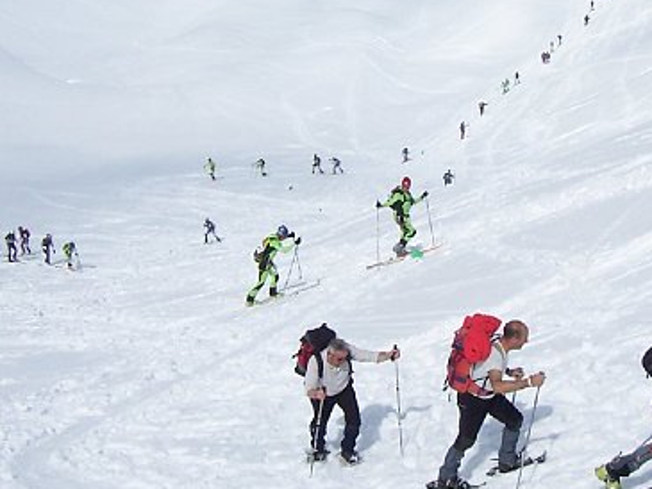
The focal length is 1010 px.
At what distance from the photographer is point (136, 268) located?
24.5 meters

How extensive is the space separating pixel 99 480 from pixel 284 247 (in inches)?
393

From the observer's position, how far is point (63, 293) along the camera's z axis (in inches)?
851

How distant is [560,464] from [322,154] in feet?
110

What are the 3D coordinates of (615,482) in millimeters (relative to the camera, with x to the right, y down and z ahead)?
(2459, 2020, 8547)

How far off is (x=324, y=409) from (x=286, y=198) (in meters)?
23.4

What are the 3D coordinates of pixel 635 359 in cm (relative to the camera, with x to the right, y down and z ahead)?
(363, 136, 1168)

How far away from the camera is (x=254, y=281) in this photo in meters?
21.7

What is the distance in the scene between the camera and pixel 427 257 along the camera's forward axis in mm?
19435

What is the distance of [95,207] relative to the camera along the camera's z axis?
32.6 metres

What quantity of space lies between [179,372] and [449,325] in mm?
3977

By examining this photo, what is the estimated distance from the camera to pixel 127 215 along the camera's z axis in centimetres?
3172

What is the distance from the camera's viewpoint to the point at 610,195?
18926 millimetres

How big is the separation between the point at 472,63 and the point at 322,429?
4970cm

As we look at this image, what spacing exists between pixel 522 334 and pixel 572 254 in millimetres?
7565

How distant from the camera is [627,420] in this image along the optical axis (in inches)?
407

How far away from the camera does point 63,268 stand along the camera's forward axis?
80.6 ft

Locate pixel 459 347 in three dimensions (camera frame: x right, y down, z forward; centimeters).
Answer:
(130, 98, 975)
